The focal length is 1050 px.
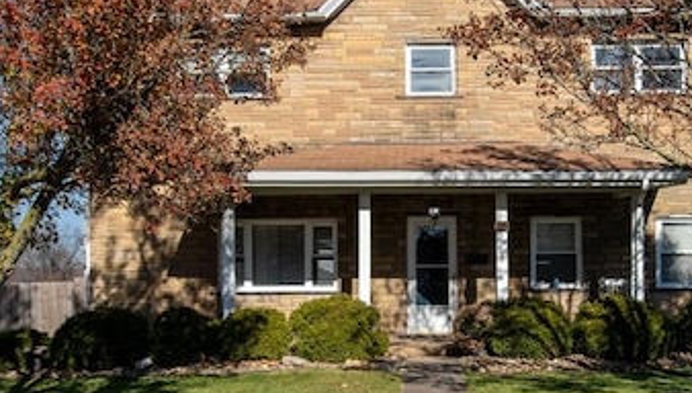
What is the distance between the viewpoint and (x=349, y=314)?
16.7 metres

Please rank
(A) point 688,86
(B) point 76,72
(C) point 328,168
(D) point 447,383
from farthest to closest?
(C) point 328,168 → (D) point 447,383 → (A) point 688,86 → (B) point 76,72

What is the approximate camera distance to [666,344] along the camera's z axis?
53.3 feet

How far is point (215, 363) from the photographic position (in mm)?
16813

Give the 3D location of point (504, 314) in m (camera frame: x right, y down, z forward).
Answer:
(2.51, 1.86, 16.43)

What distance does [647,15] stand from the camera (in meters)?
12.5

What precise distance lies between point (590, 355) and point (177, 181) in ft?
28.2

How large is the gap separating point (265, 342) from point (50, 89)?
335 inches

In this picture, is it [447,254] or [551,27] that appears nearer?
[551,27]

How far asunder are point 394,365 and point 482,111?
221 inches

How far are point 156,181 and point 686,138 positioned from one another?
1225 cm

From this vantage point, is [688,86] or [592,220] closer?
[688,86]

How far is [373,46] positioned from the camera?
1965cm

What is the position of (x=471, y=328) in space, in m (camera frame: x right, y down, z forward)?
(2.15, 2.25, 17.79)

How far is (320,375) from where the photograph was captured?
601 inches

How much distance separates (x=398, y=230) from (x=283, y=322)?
347 cm

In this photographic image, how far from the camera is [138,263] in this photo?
1961 centimetres

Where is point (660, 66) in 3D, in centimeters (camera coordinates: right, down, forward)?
(410, -170, 1347)

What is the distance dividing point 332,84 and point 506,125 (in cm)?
334

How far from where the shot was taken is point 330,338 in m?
16.4

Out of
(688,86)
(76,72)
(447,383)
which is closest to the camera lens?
(76,72)

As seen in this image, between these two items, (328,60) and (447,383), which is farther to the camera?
(328,60)

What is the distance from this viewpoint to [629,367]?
15.8 m
